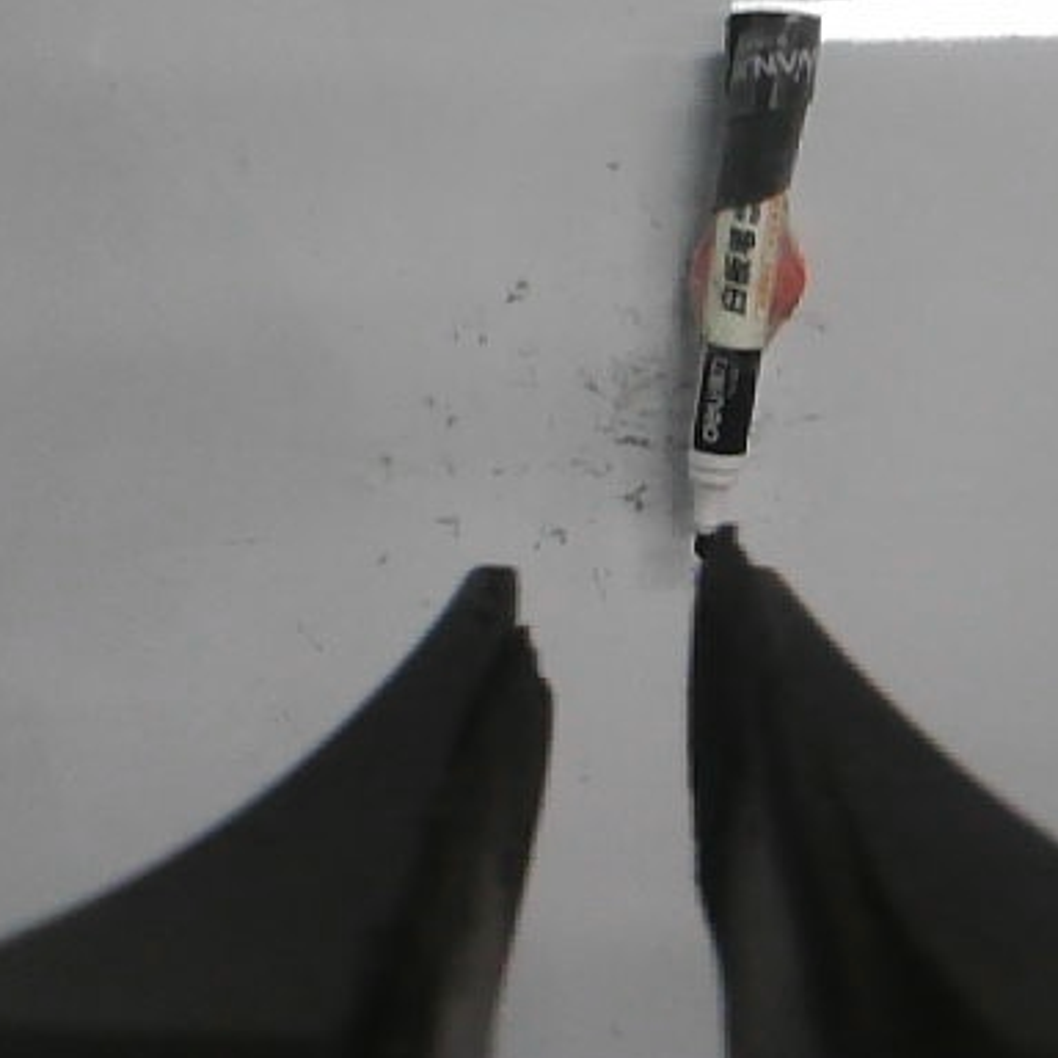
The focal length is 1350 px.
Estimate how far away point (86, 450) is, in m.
0.359
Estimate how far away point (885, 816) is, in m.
0.079
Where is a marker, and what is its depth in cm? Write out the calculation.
Pixel: (772, 42)
Opposite edges: (706, 270), (780, 277)
Apparent size = sqrt((780 - 706)^2 + (277 - 270)^2) = 74 px
Real size ≈ 1.8 cm
Depth = focal length * real size / apparent size = 1350 * 1.8 / 74 = 32.8 cm
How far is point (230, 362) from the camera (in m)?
0.355
